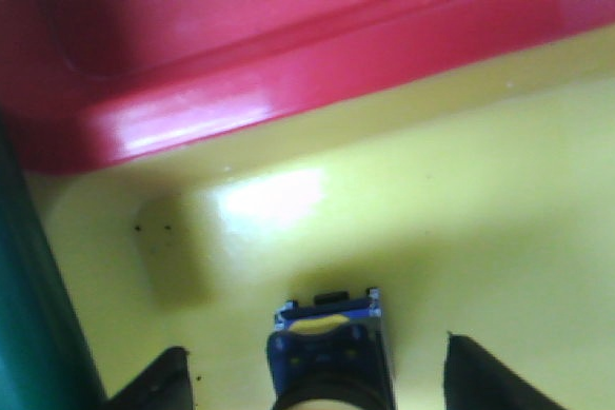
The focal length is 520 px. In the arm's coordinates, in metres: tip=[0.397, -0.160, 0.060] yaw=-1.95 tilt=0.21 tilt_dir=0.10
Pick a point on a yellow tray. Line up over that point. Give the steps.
Yellow tray: at (482, 190)
Going straight down, the gripper lands at: (325, 383)
Offset right in the picture: about 0.042 m
Offset up in the picture: about 0.038 m
Picture right, in the arm's axes = (cos(yaw), sin(yaw)) = (cos(-1.95), sin(-1.95)) = (-0.370, -0.929)
Picture up, in the arm's axes = (-sin(yaw), cos(yaw)) = (0.929, -0.370)
Move = offset right * picture right + offset up * picture up = 0.042 * (-0.370, -0.929) + 0.038 * (0.929, -0.370) = (0.020, -0.053) m
Target = tip + move = (0.397, -0.160) + (0.020, -0.053) = (0.417, -0.213) m
Distance to move = sqrt(0.020^2 + (-0.053)^2) = 0.057 m
Lined up already (within 0.02 m)? 0.057 >= 0.02, so no
